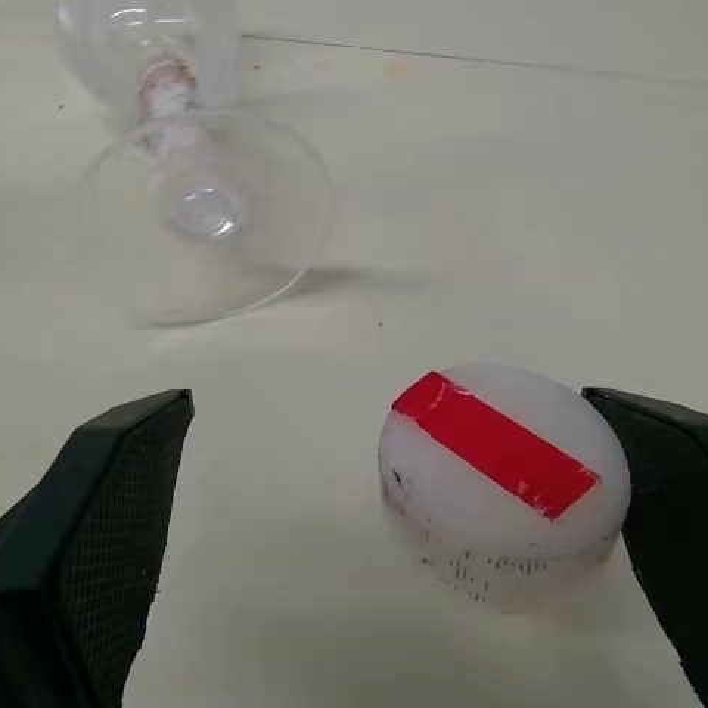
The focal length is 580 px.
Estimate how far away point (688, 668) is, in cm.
7.4
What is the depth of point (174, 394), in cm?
9.4
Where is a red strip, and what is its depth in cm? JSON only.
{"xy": [506, 465], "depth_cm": 7.7}
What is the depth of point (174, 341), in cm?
18.0
